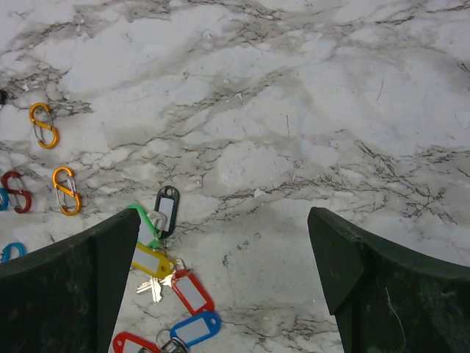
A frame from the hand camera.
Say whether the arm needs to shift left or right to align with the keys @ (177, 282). left
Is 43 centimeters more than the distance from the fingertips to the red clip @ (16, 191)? yes
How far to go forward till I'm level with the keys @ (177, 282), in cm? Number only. 1.1
